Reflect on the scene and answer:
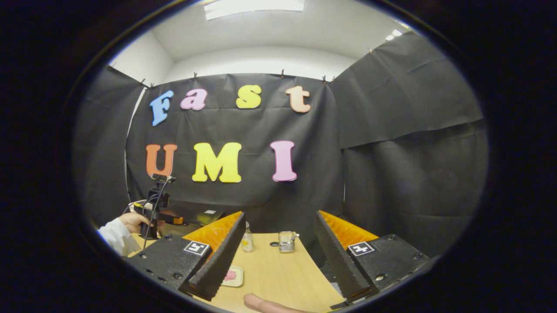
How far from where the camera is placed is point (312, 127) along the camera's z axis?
93.7 centimetres

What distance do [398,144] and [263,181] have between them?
0.794 metres

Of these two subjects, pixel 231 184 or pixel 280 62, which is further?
pixel 280 62

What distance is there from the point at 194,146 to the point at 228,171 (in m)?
0.318

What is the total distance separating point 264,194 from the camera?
0.860 meters

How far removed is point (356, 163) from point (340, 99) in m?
0.555

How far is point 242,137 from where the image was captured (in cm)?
89.7

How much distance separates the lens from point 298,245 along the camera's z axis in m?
0.597

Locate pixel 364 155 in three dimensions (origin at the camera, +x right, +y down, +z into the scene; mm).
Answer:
(483, -23, 696)

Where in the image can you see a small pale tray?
(236, 278)

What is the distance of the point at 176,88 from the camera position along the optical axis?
0.766 m

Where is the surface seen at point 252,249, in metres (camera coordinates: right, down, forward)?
(-0.129, 0.487, 0.525)

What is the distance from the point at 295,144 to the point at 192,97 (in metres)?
0.909

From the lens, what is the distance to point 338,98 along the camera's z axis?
3.023 feet

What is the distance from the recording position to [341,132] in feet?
2.960

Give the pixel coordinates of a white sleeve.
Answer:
(114, 238)

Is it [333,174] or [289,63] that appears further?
[289,63]

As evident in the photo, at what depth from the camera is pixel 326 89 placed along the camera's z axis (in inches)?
39.47
